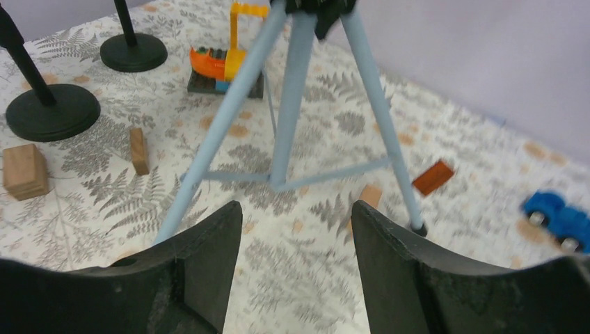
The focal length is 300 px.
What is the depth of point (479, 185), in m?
0.473
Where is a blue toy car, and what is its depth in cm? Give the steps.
Pixel: (552, 216)
Opposite edges: (551, 233), (572, 207)
Span in the image = sqrt((572 - 551)^2 + (233 - 207)^2) = 33 px
Real span ≈ 4.8 cm
Depth = focal length * real span / span in the image = 300 * 4.8 / 33 = 43.6 cm
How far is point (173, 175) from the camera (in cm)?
39.9
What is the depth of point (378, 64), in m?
0.654
